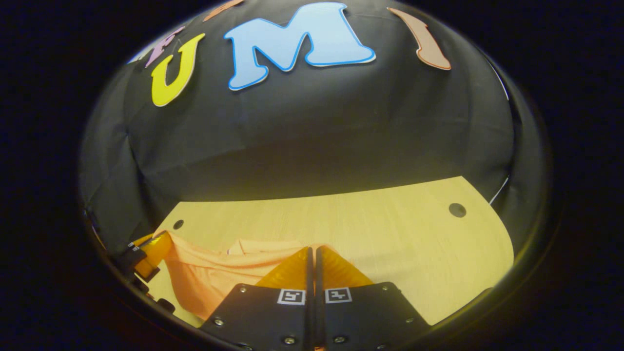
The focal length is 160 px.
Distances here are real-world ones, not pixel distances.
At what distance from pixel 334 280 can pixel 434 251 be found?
0.797 ft

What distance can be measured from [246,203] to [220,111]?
0.294m

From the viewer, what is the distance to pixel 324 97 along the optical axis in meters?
0.280

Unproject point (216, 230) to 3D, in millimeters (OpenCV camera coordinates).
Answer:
(-247, 150, 327)

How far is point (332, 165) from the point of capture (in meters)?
0.361

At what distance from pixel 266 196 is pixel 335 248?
0.821 feet

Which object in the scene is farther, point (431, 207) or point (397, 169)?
point (397, 169)

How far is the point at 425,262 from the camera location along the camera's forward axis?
0.178 m

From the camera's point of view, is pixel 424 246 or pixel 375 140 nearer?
pixel 424 246

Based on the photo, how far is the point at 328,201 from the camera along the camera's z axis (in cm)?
37.4

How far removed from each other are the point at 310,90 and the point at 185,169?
47.4cm

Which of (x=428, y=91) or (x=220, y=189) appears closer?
(x=428, y=91)

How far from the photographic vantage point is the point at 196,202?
1.507 feet

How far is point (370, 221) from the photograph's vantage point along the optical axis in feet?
0.969

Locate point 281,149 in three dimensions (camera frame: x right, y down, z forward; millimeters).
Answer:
(-72, -77, 345)

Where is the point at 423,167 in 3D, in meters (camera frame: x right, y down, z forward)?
(0.302, -0.036, 0.348)

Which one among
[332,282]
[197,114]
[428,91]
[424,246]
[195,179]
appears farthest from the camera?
[195,179]

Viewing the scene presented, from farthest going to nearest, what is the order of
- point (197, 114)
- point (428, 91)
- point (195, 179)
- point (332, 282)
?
point (195, 179), point (197, 114), point (428, 91), point (332, 282)

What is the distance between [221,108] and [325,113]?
10.07 inches

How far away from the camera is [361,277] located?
8.3 centimetres

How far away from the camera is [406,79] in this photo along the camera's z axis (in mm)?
233

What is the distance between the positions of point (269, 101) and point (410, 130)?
0.331m

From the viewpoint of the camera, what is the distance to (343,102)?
0.283 m
